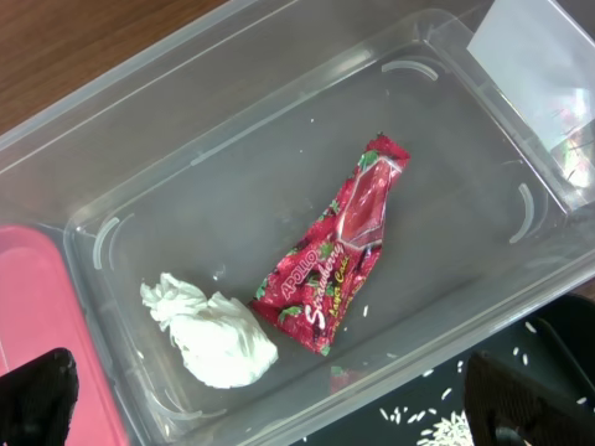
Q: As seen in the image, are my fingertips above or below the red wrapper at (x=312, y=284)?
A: below
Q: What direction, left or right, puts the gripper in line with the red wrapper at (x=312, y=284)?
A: right
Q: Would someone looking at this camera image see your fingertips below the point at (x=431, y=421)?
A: no
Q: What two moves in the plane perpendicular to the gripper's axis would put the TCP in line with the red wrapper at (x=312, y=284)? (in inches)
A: right: 1.0in / down: 2.5in
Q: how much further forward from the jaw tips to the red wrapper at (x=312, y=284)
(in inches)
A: 5.2in
